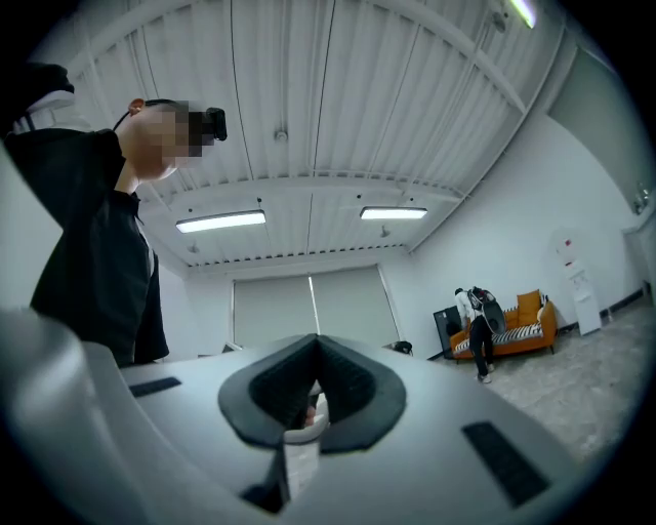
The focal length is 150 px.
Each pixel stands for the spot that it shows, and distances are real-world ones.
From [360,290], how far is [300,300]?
1398 millimetres

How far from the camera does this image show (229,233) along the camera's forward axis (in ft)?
7.813

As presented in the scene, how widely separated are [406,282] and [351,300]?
1.506 meters

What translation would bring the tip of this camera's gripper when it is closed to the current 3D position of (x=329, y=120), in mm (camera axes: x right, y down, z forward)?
(121, -1433, 1077)

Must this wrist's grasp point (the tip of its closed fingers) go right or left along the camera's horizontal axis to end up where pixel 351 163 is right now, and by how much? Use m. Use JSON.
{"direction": "right", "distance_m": 0.409}

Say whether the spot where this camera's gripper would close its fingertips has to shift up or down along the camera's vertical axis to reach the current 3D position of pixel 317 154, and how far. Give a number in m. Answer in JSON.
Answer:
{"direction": "up", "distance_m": 1.249}

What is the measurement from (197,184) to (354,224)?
2.496 m

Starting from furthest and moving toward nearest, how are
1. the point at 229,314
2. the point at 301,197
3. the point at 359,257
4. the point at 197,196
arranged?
the point at 359,257 > the point at 229,314 > the point at 301,197 > the point at 197,196

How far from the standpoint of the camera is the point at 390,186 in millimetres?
1875

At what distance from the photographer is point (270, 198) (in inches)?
76.43

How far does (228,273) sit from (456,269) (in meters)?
4.943

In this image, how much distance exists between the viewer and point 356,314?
3262 millimetres

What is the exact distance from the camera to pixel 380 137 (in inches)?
54.22

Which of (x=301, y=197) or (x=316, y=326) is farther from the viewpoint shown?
(x=316, y=326)

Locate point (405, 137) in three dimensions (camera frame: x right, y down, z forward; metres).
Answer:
(1.027, -1.459, 1.371)

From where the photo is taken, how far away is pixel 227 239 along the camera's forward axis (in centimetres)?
250.5

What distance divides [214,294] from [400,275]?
440.1cm

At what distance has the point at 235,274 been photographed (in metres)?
3.234

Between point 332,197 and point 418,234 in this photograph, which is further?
point 418,234

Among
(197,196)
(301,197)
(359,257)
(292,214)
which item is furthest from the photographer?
(359,257)

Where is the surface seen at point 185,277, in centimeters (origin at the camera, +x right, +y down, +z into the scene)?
(-304.7, 35.0, 288.6)

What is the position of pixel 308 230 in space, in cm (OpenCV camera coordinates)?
(-17.6, -57.0, 270.2)

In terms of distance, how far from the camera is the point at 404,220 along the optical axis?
2.882m

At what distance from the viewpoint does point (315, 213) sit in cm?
236.6

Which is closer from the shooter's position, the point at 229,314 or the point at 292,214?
the point at 292,214

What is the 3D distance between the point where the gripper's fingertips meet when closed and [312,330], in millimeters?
3233

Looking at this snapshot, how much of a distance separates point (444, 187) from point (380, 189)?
4.744 ft
